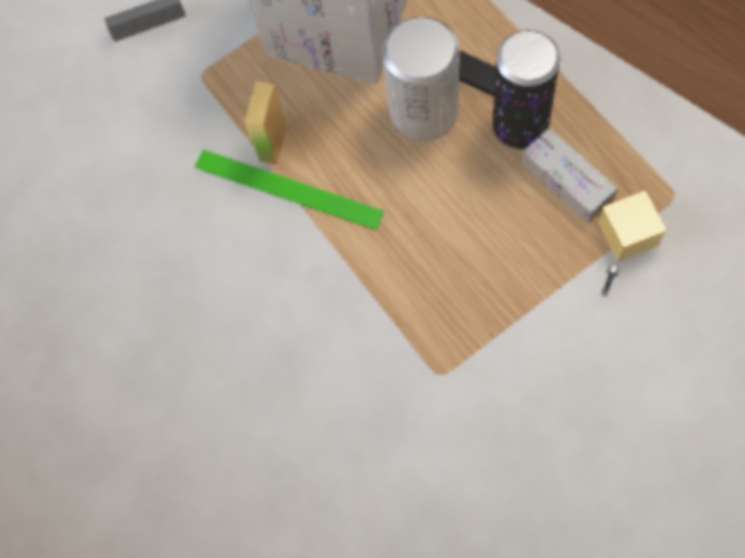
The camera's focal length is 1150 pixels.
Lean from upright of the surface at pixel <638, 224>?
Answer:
90°
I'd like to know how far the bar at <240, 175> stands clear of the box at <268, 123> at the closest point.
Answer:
0.8 cm
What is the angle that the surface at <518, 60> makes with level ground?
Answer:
0°
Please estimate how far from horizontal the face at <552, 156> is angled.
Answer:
1°
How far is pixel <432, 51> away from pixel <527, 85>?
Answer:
8.7 cm
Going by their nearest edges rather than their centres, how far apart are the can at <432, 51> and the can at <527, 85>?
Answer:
3.2 cm
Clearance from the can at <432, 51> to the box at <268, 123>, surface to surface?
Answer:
9.8 cm
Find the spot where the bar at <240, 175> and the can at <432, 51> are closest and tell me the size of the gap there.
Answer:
7.6 cm
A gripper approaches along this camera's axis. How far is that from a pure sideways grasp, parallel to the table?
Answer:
71°
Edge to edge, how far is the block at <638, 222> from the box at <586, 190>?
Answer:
0.6 cm
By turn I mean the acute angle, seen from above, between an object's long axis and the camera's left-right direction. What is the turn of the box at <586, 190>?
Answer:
47°
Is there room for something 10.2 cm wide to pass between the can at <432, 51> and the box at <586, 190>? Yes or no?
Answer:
no
